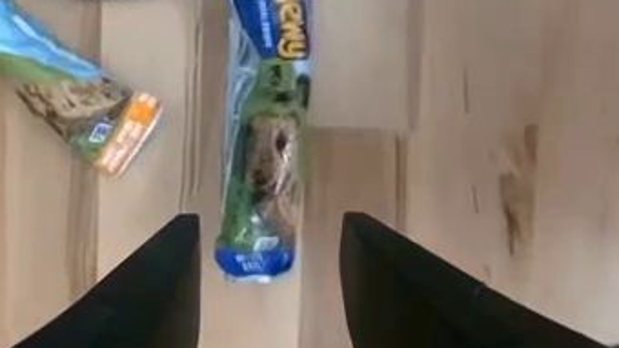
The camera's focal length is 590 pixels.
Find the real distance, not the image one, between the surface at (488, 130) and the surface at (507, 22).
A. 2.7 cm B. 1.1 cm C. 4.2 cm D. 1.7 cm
C. 4.2 cm
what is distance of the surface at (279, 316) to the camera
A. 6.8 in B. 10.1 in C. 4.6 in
B. 10.1 in
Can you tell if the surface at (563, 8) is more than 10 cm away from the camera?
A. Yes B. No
A. Yes
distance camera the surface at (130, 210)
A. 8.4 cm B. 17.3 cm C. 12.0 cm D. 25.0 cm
D. 25.0 cm
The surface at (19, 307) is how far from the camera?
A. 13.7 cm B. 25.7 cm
B. 25.7 cm
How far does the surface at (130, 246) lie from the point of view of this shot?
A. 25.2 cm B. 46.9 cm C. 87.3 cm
A. 25.2 cm
